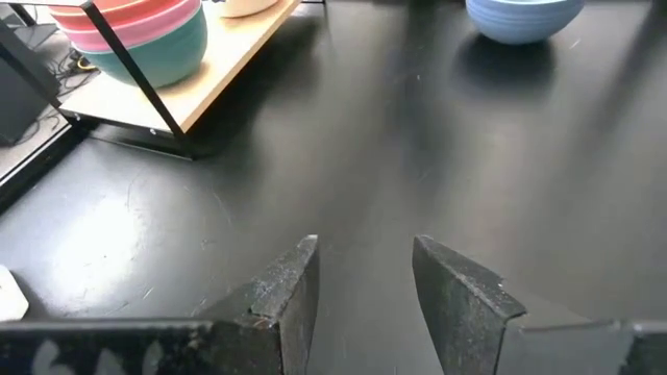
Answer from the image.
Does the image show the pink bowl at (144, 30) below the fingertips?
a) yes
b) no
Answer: b
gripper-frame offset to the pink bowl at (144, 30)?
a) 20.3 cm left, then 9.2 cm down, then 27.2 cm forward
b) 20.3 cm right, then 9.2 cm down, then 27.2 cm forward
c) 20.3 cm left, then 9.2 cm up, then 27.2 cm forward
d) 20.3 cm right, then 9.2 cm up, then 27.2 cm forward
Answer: c
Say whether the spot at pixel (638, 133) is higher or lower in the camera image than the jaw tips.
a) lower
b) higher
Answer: b
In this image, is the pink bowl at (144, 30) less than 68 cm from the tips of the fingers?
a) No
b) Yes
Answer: b
